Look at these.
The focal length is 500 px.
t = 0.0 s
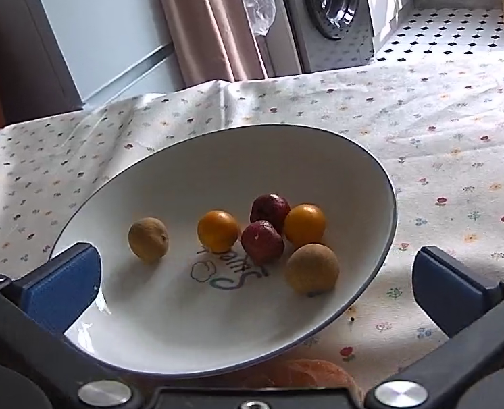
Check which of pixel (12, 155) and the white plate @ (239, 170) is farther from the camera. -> pixel (12, 155)
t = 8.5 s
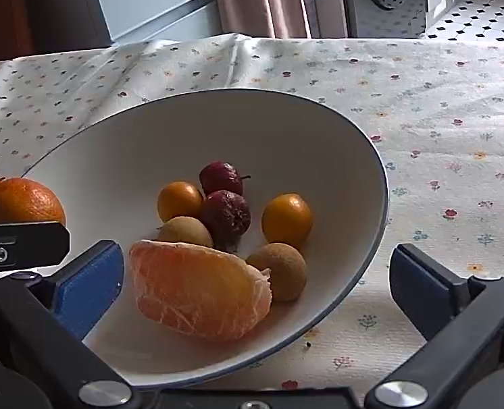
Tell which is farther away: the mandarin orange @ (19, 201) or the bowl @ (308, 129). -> the bowl
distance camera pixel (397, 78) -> 0.363 m
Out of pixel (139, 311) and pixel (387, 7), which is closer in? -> pixel (139, 311)
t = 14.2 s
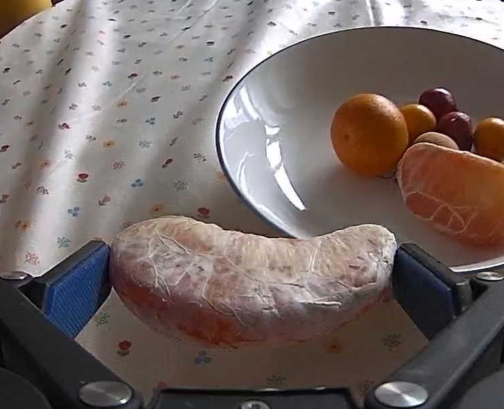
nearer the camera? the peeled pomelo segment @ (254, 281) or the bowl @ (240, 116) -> the peeled pomelo segment
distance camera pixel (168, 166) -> 0.296 m
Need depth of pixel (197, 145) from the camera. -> 0.304 m
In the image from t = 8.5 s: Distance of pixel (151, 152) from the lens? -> 0.307 m
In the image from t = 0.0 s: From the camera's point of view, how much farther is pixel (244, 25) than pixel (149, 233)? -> 1.026 m
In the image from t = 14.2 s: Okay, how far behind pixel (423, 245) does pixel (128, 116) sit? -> 0.110 m
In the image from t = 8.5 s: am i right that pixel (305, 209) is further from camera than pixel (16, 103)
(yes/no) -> no
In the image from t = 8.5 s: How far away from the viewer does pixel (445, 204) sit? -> 0.252 m
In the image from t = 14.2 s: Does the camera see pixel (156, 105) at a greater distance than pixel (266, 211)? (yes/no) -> yes
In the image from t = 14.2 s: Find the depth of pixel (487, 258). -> 0.209 m
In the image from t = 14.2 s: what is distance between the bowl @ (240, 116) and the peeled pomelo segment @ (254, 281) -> 0.164 m
